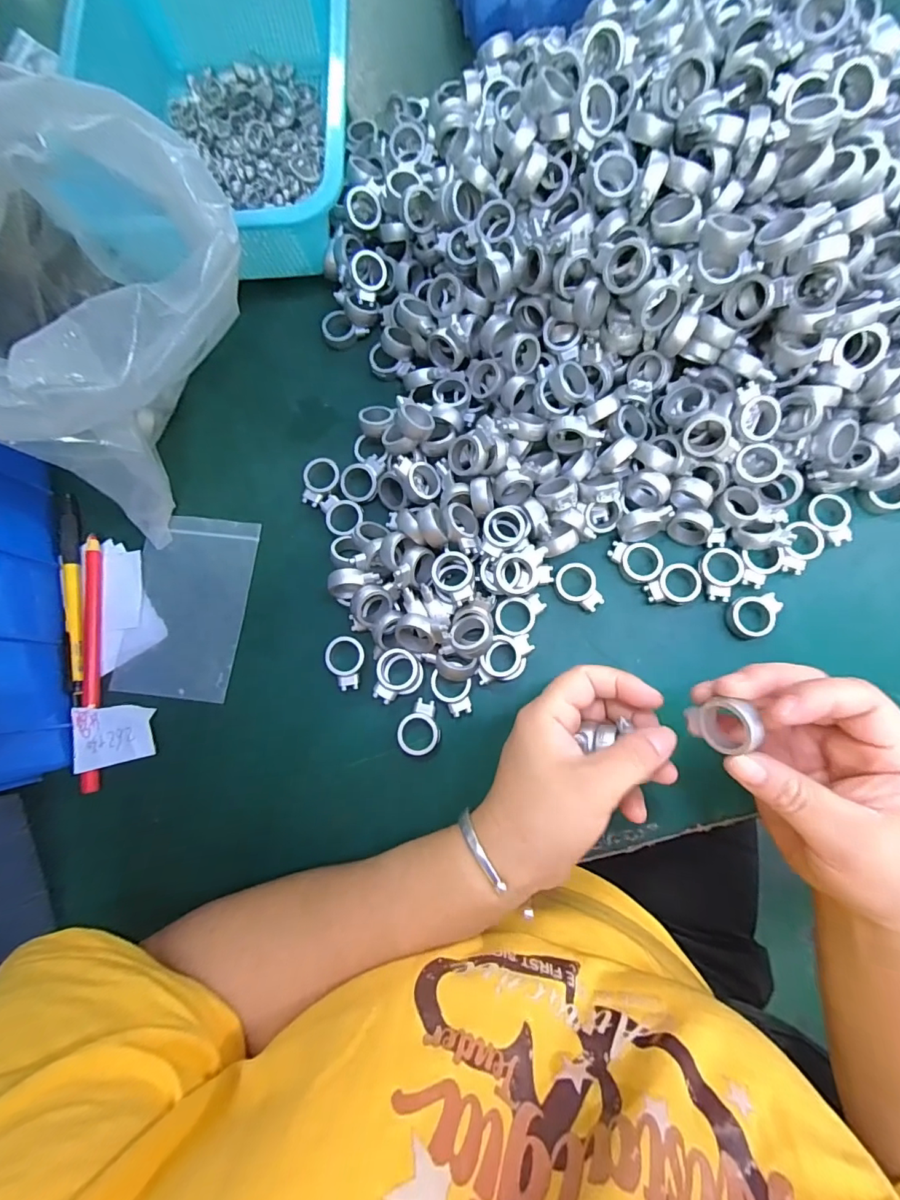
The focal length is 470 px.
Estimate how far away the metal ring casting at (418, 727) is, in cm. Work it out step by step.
Endpoints: (420, 697), (420, 758)
Actual span ≈ 3.8 cm
Span in pixels = 758 - 697 = 61 px
Distance from the camera = focal length · actual span / span in pixels = 470 · 3.8 / 61 = 29.3 cm
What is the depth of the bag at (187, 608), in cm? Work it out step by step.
Endpoints: (209, 518), (165, 698)
Actual span ≈ 12.7 cm
Span in pixels = √((209 - 165)² + (698 - 518)²) = 185 px
Distance from the camera = focal length · actual span / span in pixels = 470 · 12.7 / 185 = 32.3 cm
